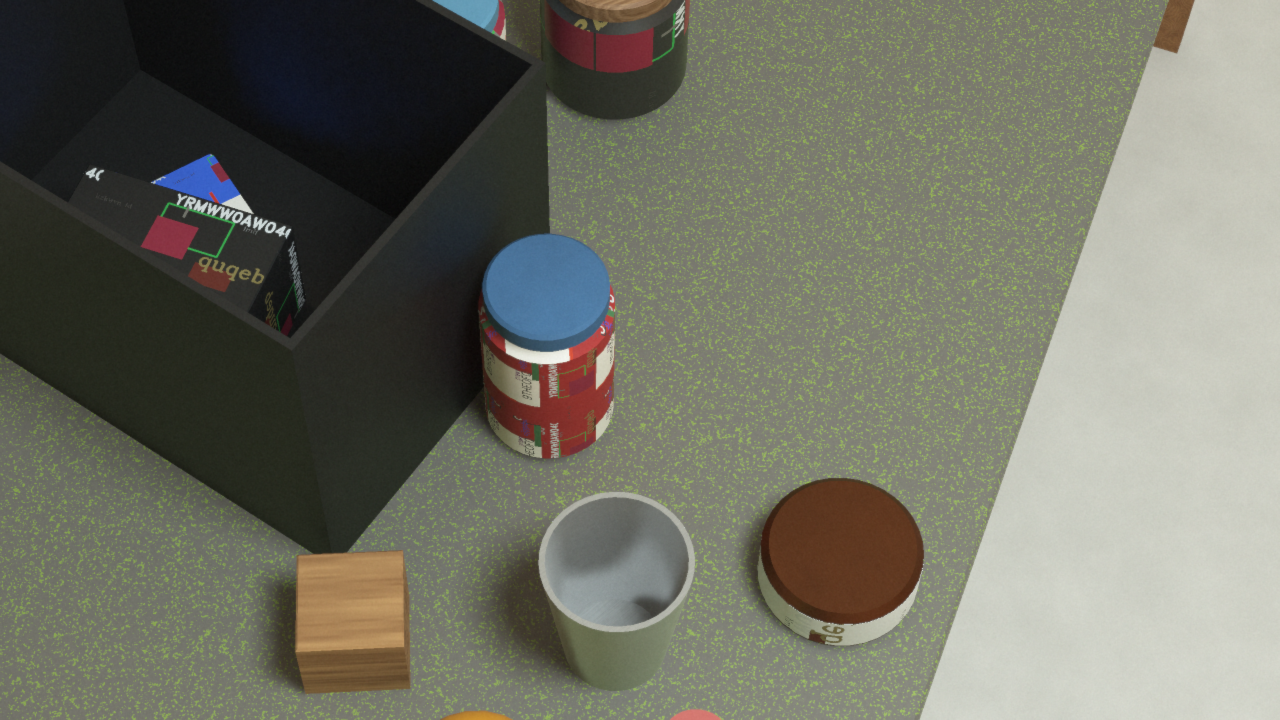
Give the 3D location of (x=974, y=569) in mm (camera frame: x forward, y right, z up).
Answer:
(2047, 276, -173)

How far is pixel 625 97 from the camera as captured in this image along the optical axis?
1.444m

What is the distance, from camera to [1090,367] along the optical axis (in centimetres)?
215.0

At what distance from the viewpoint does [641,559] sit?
1267mm

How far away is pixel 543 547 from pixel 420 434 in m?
0.140

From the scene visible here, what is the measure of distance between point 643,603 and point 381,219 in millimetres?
287

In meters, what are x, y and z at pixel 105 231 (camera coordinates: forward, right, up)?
(1.157, -0.249, 0.060)

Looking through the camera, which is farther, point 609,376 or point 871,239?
point 871,239

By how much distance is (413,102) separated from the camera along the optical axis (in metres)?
1.311

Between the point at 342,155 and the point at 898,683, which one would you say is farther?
the point at 342,155

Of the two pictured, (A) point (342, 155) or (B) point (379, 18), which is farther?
(A) point (342, 155)

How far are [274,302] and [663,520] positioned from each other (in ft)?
0.860

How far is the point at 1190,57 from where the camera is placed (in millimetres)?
2328

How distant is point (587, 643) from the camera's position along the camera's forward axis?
121.7 cm

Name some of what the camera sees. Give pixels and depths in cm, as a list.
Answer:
- jar (547, 345): 124.8 cm
- cube (352, 621): 123.8 cm

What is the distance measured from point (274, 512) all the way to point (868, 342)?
344mm

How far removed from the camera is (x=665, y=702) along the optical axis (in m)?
1.277

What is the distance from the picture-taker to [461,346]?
1.310 metres
